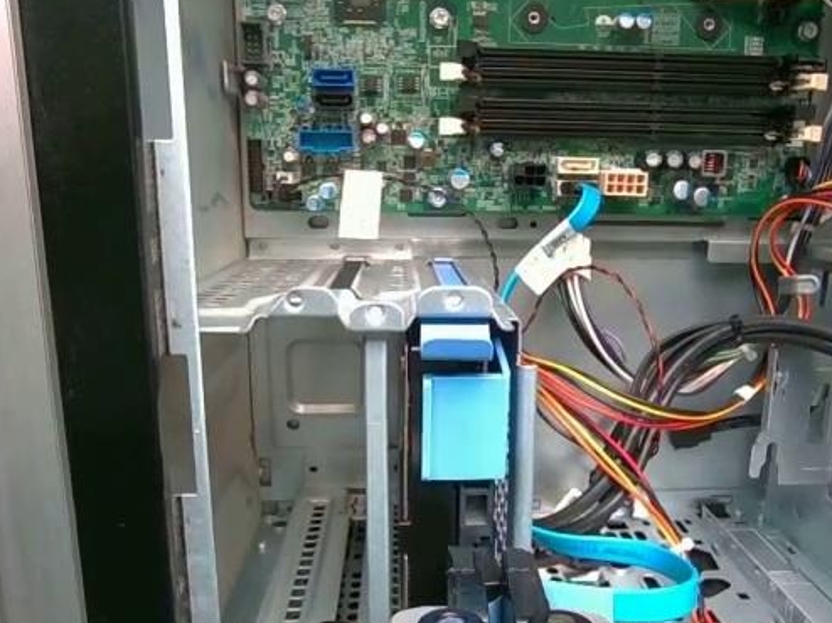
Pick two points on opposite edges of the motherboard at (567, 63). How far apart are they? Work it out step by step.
Real span ≈ 23.6 cm
Edge pixels: (240, 63), (819, 63)
Span in the image = 819 - 240 = 579 px
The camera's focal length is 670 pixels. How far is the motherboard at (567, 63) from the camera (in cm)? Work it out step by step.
Depth = focal length · real span / span in the image = 670 · 23.6 / 579 = 27.3 cm
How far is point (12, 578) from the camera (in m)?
0.140
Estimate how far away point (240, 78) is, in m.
0.265
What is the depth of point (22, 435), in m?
0.134
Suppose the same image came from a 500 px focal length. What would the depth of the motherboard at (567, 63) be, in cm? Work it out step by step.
Depth = focal length · real span / span in the image = 500 · 23.6 / 579 = 20.4 cm
